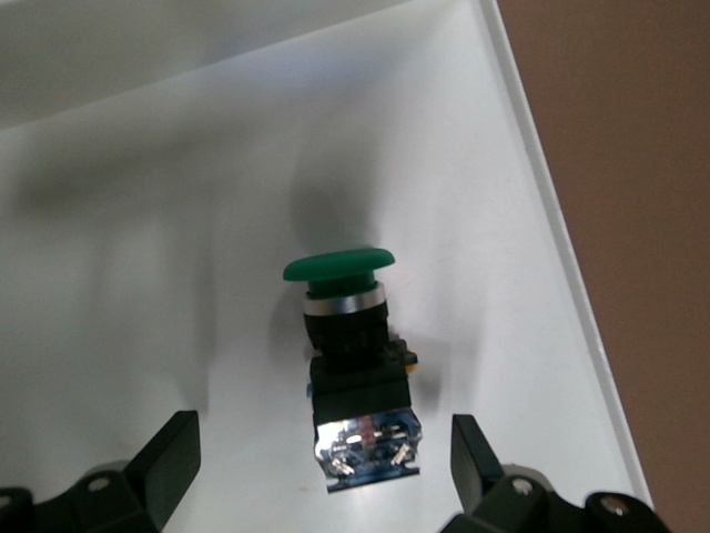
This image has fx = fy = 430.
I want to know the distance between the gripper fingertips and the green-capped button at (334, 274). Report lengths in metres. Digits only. 0.061
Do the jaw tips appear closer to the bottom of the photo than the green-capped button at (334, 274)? yes
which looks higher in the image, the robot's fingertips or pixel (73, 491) the robot's fingertips
